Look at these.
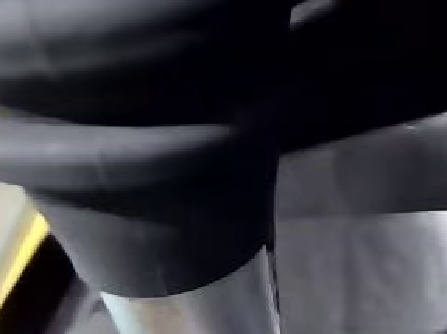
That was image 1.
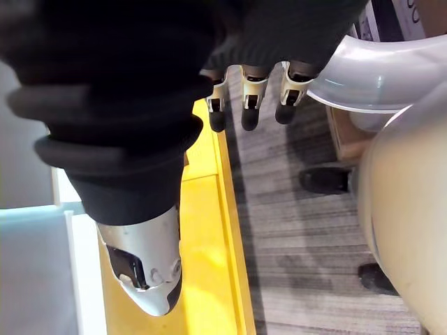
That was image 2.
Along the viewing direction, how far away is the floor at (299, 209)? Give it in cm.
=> 59.0
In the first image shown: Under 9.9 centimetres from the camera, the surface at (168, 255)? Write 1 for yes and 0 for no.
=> 1
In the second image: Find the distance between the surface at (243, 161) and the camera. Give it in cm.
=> 67.1
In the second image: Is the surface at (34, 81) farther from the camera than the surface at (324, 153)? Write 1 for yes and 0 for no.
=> 0
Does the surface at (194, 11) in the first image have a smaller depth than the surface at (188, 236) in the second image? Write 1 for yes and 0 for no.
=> 1
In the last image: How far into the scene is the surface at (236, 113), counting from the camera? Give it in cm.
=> 68.4
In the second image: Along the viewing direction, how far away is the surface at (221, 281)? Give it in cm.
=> 45.4
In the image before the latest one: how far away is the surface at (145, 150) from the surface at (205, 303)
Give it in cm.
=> 2.3
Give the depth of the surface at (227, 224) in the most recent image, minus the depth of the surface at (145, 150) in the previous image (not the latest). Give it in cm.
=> 41.0
